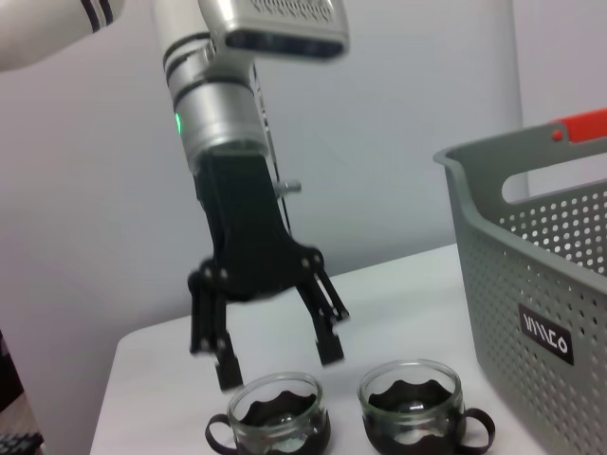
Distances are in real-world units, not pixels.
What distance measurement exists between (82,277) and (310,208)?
12.71 inches

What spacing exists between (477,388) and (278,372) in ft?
0.643

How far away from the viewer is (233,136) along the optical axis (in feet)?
1.310

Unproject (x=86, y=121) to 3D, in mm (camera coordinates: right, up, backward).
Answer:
(-281, 137, -731)

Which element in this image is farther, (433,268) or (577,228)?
(433,268)

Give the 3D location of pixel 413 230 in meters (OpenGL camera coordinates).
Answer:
(0.155, -0.001, -0.851)

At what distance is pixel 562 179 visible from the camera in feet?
2.558

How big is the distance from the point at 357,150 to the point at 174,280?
312 mm

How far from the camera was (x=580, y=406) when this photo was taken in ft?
1.077

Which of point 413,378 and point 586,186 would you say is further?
point 586,186

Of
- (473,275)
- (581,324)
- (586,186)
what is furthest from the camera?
(586,186)

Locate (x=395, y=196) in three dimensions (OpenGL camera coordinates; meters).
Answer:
(0.125, 0.048, -0.833)

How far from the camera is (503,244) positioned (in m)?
0.359

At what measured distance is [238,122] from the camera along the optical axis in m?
0.405

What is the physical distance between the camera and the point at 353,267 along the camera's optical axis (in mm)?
858

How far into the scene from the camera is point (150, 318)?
800 mm

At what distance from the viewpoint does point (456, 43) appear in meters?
0.776

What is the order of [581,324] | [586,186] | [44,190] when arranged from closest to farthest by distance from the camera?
[581,324], [586,186], [44,190]

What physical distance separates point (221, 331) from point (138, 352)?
0.339 m

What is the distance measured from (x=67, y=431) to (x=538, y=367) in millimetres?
688

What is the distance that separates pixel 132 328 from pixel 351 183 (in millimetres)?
367

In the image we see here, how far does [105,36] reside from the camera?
71.8cm

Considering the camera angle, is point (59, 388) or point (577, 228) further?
point (59, 388)
